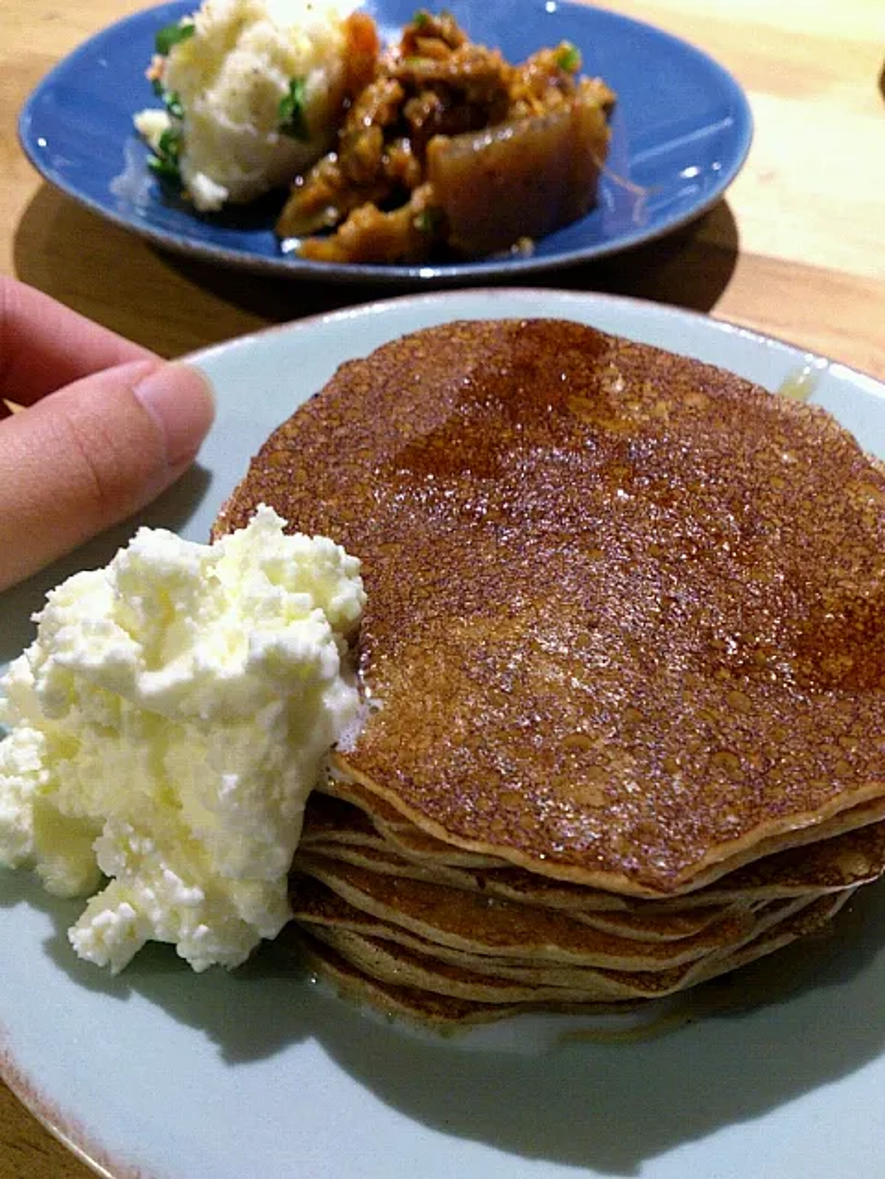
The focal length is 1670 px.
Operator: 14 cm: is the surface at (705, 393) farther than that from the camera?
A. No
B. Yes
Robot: B
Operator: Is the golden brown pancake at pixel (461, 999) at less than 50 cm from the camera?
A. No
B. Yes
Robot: B
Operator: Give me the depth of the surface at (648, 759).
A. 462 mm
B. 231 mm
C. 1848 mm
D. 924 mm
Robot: B
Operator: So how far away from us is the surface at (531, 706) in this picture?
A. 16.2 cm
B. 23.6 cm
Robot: B
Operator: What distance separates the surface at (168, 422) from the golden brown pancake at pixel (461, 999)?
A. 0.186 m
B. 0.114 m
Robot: B
